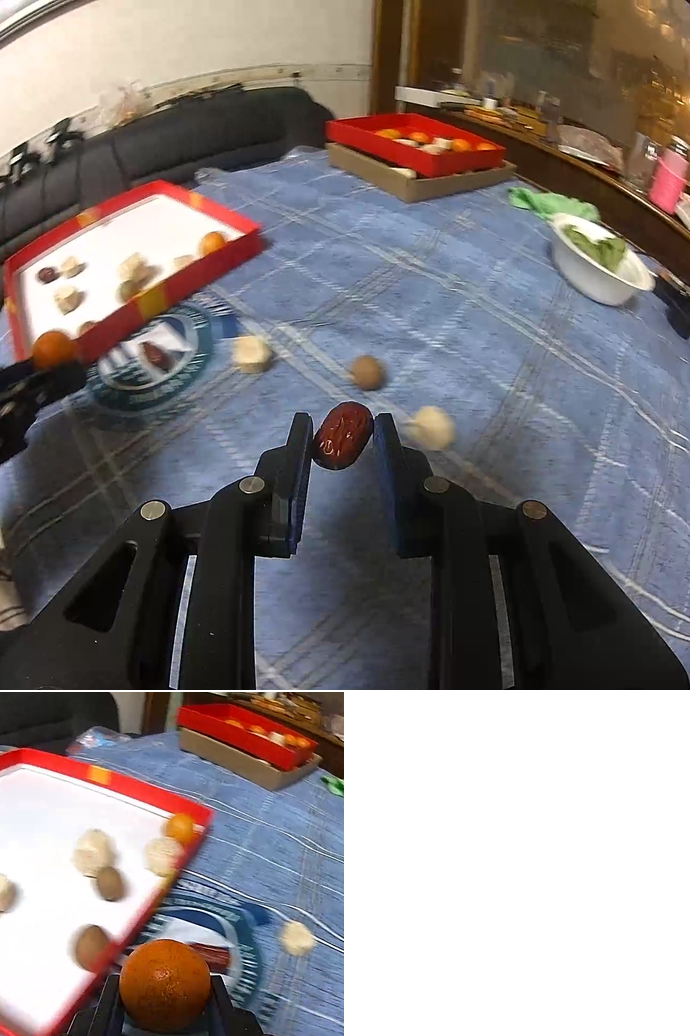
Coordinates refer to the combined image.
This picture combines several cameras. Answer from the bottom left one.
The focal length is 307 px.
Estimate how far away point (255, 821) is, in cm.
34.8
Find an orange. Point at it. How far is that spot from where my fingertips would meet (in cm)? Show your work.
Where the fingertips would meet: pixel (157, 987), depth ≈ 13.1 cm
Orange: pixel (166, 985), depth ≈ 9.9 cm
Ahead = object depth − fingertip depth = 9.9 − 13.1 = -3.2 cm
Right of the fingertips ≈ 0.3 cm
Down from the fingertips ≈ -0.9 cm
Distance = √(ahead² + right² + down²) = √((-3.2)² + 0.3² + (-0.9)²) = 3.3 cm
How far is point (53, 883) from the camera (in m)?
0.21
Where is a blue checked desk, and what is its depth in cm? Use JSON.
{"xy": [330, 862], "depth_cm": 31.5}
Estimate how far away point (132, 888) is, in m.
0.22
